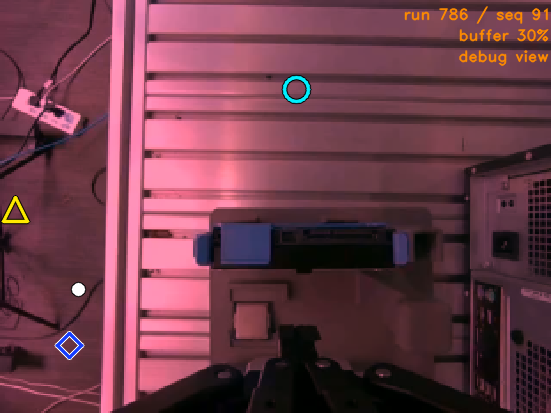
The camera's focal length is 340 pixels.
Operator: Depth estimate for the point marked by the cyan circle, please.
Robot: 34.7 centimeters
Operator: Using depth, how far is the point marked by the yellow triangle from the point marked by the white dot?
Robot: 35.8 centimeters
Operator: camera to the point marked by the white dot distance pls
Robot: 117.8 centimeters
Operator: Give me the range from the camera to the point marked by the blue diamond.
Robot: 117.2 centimeters
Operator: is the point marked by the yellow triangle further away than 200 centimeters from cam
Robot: No
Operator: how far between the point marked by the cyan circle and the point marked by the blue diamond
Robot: 125.2 centimeters
